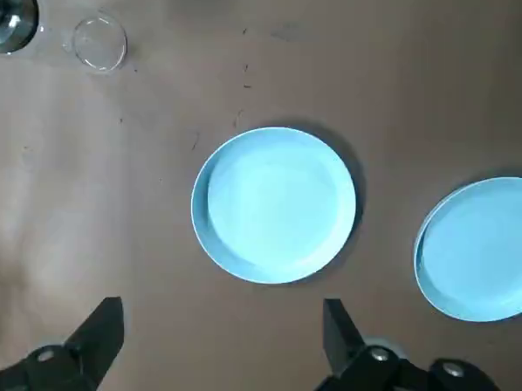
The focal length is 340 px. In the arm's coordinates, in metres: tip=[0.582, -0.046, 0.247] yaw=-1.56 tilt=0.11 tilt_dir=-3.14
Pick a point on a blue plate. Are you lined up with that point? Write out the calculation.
Blue plate: pixel (272, 209)
Going straight down, the gripper lands at: (237, 182)
Error right in the picture ≈ 0.042 m
Error up in the picture ≈ -0.033 m
Picture right, in the arm's axes = (cos(yaw), sin(yaw)) = (cos(-1.56), sin(-1.56)) = (0.011, -1.000)
Picture up, in the arm's axes = (-sin(yaw), cos(yaw)) = (1.000, 0.011)
Move = error right × picture right + error up × picture up = 0.042 × (0.011, -1.000) + (-0.033) × (1.000, 0.011) = (-0.033, -0.042) m
New position = tip + move = (0.582, -0.046) + (-0.033, -0.042) = (0.549, -0.088) m
Length of the move = √((-0.033)² + (-0.042)²) = 0.053 m
Lined up (within 0.02 m)? 0.053 ≥ 0.02, so no
